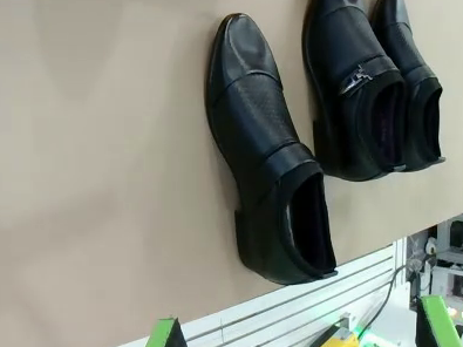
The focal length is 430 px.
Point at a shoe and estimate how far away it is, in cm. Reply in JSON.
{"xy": [284, 243], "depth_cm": 38.5}
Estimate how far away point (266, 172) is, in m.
0.38
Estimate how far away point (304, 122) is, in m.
0.50
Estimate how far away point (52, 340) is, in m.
0.31
